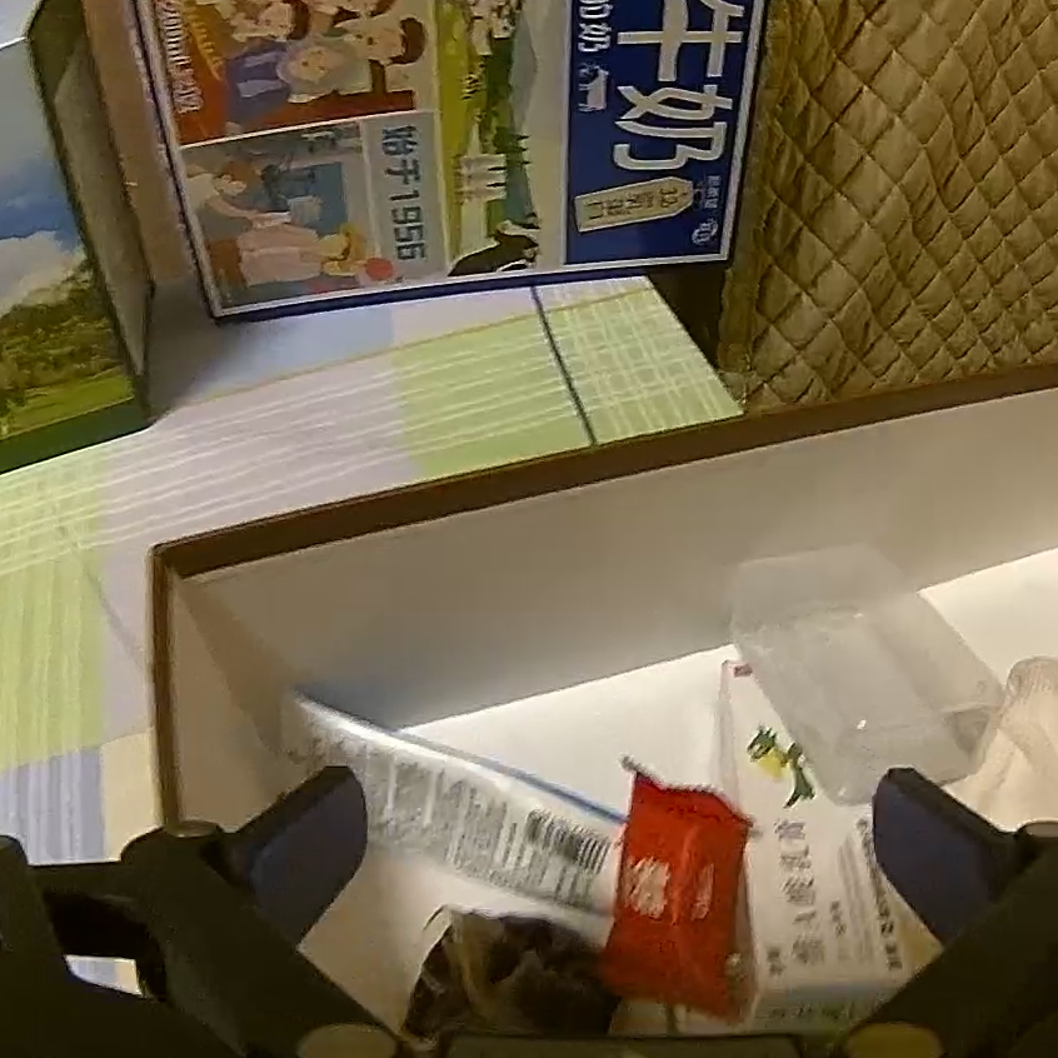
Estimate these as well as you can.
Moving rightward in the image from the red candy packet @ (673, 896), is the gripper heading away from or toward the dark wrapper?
away from
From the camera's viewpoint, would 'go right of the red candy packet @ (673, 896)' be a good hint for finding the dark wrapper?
no
